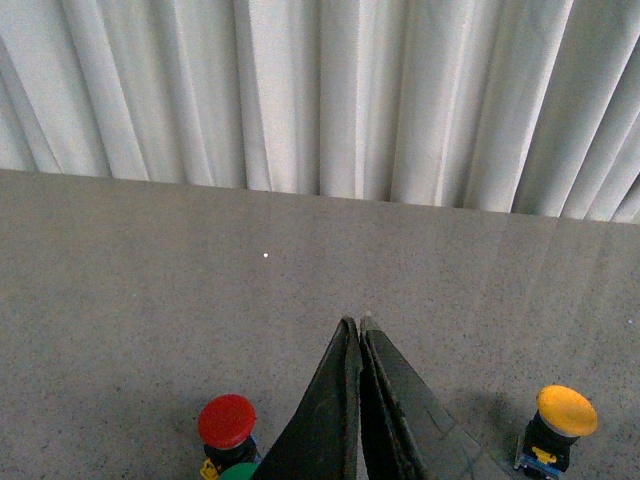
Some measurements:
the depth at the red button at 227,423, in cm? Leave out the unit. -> 25.8
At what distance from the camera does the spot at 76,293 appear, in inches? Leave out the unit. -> 19.2
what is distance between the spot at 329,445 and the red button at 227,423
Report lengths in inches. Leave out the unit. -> 8.7
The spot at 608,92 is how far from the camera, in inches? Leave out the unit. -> 21.5
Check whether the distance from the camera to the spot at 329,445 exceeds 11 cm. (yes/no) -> No
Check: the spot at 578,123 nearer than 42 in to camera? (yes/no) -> Yes
